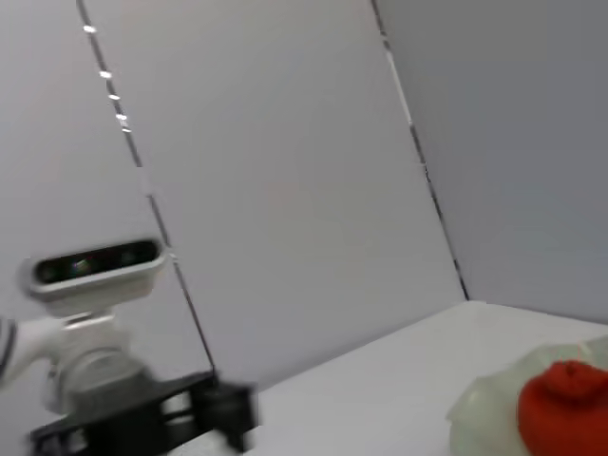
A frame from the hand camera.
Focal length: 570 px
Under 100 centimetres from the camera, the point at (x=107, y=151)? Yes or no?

Yes

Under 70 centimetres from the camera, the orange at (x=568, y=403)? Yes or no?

Yes

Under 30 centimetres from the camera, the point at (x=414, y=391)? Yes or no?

No

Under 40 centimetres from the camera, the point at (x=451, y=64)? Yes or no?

No

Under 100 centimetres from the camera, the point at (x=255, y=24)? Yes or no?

Yes

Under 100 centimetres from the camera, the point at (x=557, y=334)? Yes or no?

Yes

